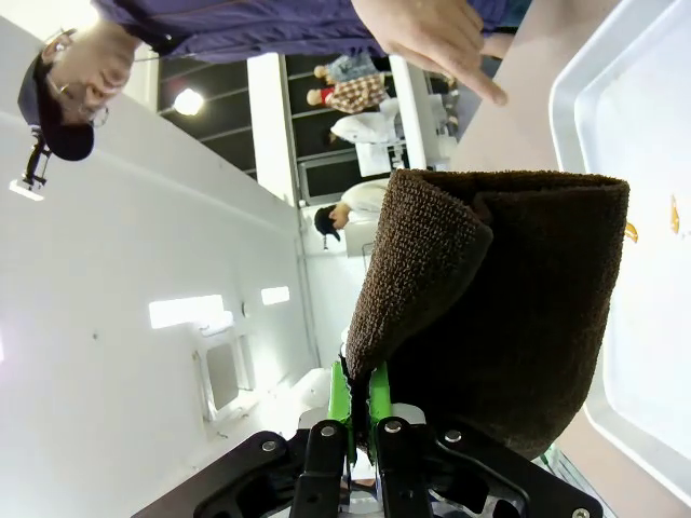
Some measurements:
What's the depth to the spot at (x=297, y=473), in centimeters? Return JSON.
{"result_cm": 9.2}
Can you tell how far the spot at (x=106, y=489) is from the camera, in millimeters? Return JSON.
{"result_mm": 1583}
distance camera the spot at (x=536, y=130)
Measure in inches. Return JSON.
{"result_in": 18.5}
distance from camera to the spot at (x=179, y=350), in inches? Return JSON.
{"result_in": 103.3}
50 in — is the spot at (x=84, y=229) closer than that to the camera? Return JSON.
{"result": false}
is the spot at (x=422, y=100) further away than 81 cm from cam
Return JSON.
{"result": true}
